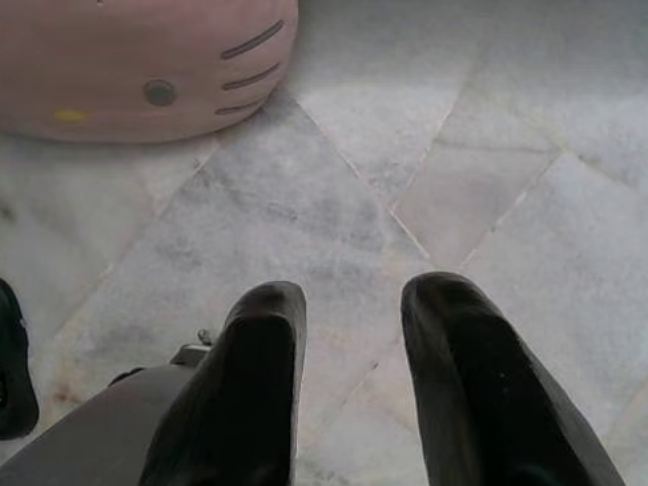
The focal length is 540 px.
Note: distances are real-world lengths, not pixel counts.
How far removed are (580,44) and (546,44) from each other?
42 millimetres

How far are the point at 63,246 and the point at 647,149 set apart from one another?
2.339 feet

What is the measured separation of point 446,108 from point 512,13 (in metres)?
0.144

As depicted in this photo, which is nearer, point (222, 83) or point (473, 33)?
point (222, 83)

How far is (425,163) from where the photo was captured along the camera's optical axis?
0.645 m

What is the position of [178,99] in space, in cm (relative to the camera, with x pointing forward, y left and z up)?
(53.3, 14.6, 14.4)

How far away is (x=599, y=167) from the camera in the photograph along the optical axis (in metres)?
0.651

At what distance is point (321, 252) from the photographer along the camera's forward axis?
2.090ft

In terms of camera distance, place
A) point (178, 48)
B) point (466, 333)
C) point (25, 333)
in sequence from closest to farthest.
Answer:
point (466, 333)
point (178, 48)
point (25, 333)

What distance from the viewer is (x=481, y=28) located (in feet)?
2.152

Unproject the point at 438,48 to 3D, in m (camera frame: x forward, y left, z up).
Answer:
(0.653, -0.138, 0.235)

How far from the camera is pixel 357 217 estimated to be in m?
0.640

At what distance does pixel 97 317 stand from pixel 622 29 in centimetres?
72.3

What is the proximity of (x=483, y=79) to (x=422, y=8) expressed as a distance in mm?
114

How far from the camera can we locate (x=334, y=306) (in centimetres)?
63.4

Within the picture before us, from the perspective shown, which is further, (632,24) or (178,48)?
(632,24)

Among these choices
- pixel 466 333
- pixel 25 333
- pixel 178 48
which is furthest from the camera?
pixel 25 333

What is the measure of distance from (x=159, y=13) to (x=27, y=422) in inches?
18.98

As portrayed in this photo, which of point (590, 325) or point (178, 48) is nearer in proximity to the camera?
point (178, 48)

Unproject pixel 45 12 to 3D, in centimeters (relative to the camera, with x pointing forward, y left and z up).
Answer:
(41.8, 22.1, 18.3)

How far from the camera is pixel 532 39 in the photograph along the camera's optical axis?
65.7 centimetres

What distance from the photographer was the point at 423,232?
0.641m

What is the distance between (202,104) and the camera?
55.3cm
